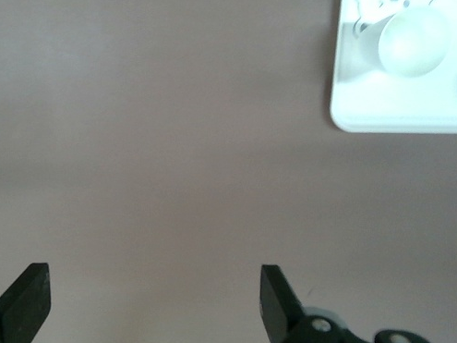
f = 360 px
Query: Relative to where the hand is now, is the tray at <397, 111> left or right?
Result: The answer is right.
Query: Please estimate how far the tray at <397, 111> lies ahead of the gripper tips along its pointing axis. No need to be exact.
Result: It's 0.32 meters.
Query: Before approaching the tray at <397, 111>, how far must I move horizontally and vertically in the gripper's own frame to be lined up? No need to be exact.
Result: Shift 0.30 meters right and 0.08 meters up.
